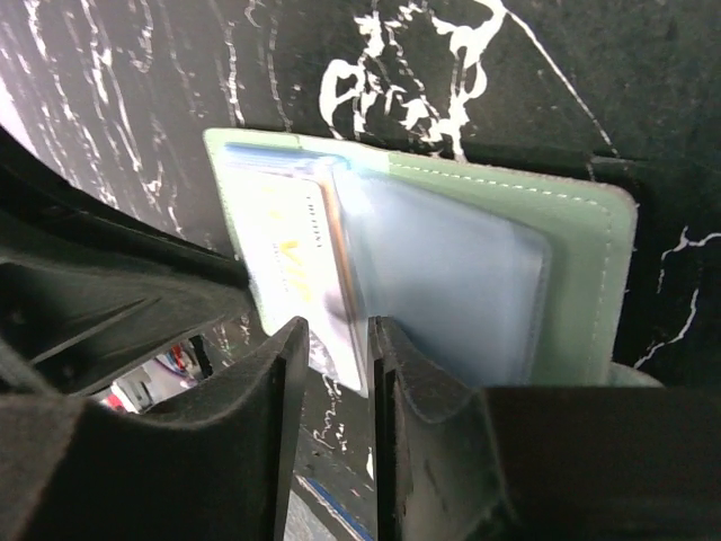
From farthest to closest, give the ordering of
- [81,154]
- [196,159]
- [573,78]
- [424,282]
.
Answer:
1. [81,154]
2. [196,159]
3. [424,282]
4. [573,78]

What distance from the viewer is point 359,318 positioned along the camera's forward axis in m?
0.151

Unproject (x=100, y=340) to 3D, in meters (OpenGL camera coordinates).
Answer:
(-0.105, -0.027, -0.177)

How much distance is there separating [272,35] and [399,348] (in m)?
0.101

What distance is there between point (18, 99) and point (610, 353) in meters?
0.606

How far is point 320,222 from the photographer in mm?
139

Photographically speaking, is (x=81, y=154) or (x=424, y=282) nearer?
(x=424, y=282)

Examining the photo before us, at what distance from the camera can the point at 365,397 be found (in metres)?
0.186

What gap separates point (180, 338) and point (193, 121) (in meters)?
0.096

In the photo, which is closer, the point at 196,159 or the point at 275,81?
the point at 275,81

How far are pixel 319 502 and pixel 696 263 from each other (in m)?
0.315

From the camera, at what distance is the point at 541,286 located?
0.312 feet

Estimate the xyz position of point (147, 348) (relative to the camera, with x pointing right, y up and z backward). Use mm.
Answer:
(-90, -31, -184)

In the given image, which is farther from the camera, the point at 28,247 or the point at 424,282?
the point at 28,247

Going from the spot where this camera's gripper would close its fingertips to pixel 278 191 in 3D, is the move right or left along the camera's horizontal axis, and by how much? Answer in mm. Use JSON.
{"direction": "left", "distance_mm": 19}

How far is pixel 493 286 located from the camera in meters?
0.104

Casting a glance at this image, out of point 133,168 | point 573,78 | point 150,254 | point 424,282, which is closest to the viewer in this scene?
point 573,78

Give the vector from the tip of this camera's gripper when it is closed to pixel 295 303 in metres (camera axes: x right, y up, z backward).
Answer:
(-0.018, 0.005, -0.027)

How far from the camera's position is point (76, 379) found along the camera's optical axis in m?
0.177

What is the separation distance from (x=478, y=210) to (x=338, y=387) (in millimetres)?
137

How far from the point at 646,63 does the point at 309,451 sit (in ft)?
0.933

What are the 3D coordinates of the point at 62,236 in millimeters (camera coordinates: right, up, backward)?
(-106, 14, -155)

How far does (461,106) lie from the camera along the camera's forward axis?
0.099 m

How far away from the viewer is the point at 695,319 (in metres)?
0.083

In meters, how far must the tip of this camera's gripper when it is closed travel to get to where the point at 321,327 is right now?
0.023

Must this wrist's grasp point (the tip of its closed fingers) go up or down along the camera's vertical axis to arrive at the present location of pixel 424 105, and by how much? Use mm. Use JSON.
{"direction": "up", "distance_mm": 57}

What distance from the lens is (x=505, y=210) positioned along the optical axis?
0.097 meters
